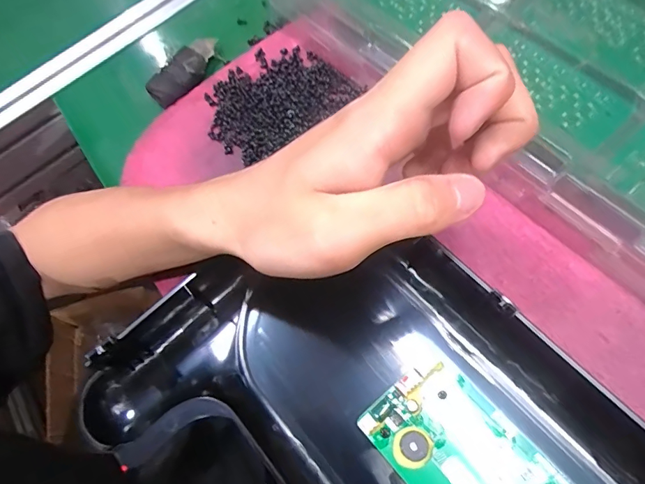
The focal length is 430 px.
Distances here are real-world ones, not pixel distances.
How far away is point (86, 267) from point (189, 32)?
227mm

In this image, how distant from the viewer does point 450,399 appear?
0.23 metres

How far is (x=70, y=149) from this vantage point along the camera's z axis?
433mm

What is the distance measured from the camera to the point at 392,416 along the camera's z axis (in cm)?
23.1

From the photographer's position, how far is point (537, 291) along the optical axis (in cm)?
25.4

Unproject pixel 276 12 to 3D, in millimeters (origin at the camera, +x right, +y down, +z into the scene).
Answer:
(-39, -193, 360)

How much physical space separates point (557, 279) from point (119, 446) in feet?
0.87

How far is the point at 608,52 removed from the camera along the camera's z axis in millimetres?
278

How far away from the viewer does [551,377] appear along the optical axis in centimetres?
23.1

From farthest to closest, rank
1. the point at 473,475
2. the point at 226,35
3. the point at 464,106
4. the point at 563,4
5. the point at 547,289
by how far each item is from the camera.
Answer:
the point at 226,35 > the point at 563,4 > the point at 547,289 > the point at 473,475 > the point at 464,106

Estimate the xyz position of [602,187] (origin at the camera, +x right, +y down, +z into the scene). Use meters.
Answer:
(0.155, -0.030, 0.245)

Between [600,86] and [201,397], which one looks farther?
[600,86]

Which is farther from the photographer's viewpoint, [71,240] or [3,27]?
[3,27]

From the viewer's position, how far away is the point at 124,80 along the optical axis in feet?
1.29

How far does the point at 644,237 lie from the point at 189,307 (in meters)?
0.25

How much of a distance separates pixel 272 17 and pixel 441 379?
313 mm

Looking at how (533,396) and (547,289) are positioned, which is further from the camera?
(547,289)

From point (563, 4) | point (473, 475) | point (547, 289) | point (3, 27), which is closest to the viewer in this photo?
point (473, 475)

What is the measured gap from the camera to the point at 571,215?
253 mm

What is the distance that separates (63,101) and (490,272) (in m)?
0.40

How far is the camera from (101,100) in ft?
1.33

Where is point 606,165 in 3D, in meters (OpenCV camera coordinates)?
(0.161, -0.043, 0.251)

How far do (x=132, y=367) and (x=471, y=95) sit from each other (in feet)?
0.75
